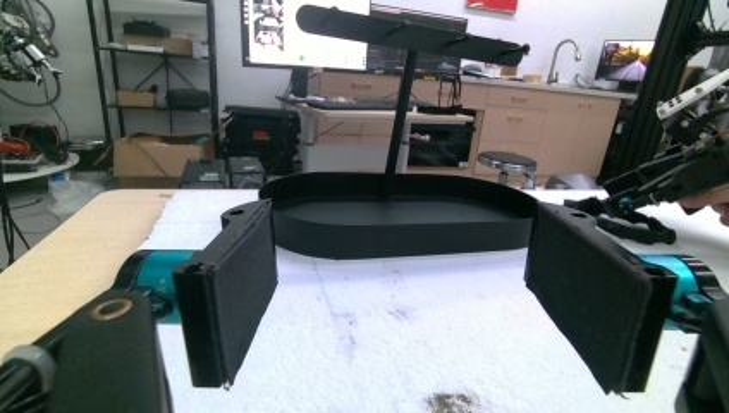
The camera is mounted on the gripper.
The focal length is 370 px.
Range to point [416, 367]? Roughly 0.6 feet
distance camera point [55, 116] Roughly 8.5 feet
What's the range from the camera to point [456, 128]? Roughly 9.6 feet
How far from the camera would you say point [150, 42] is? Roughly 8.6 feet
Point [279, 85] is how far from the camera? Roughly 9.8 feet
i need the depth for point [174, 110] Roughly 9.3 feet
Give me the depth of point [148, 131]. Roughly 9.5 feet
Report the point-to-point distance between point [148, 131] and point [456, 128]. Roughly 7.9 feet
